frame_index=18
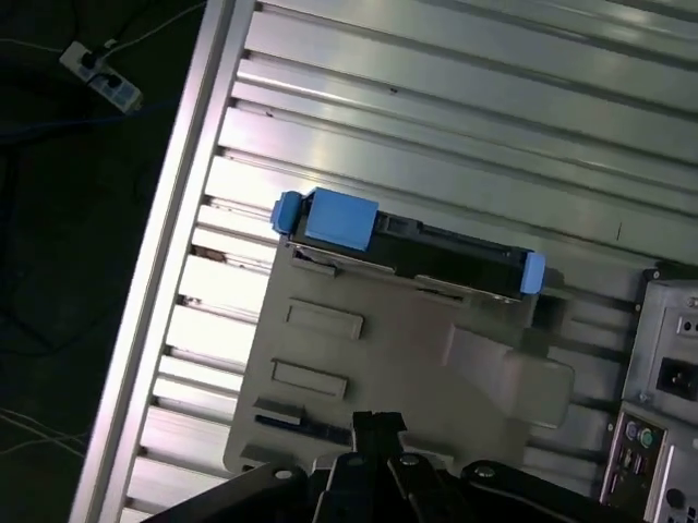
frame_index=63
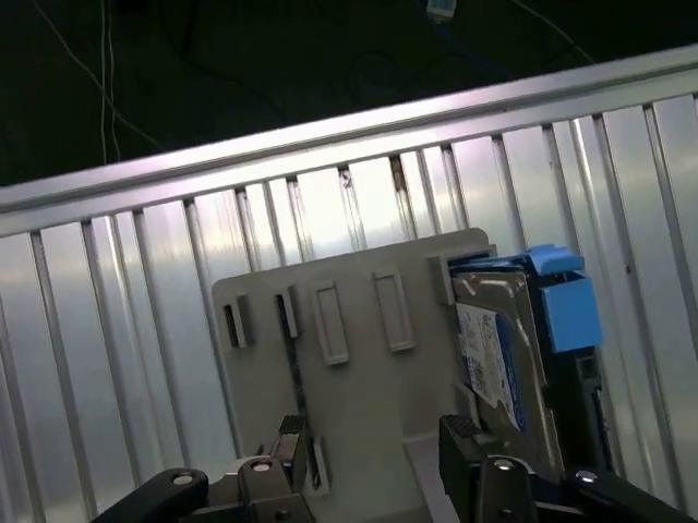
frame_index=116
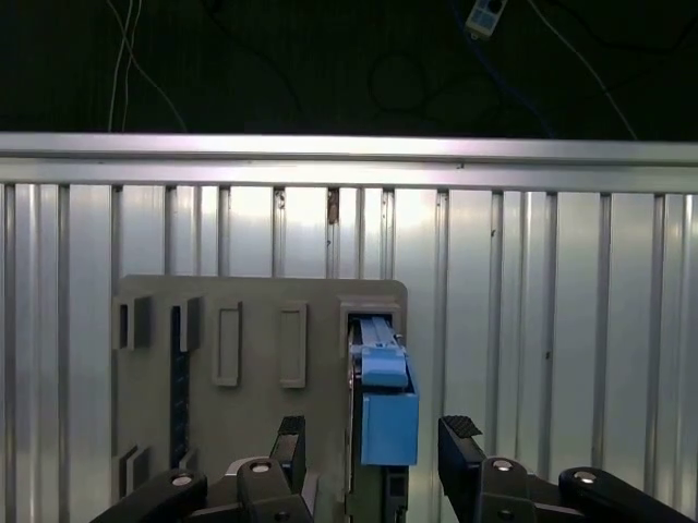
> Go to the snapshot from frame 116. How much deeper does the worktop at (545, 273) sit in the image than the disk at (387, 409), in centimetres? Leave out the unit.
15.8
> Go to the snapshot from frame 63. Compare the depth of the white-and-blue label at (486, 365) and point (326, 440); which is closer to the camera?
white-and-blue label at (486, 365)
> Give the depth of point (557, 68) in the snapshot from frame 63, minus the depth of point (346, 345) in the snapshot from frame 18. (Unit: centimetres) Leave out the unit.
83.0
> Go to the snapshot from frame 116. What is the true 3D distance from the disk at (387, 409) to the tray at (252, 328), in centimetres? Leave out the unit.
17.2
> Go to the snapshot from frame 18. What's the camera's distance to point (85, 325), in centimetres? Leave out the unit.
113.1
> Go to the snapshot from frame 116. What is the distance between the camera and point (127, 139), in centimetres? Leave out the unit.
31.4
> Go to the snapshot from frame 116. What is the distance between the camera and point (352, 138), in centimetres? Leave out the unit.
30.6
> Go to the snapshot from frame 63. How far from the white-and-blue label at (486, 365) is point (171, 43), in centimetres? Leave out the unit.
123.5
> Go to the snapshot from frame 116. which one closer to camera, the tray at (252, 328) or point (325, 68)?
tray at (252, 328)
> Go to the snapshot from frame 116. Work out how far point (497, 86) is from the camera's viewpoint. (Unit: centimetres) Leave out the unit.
111.4
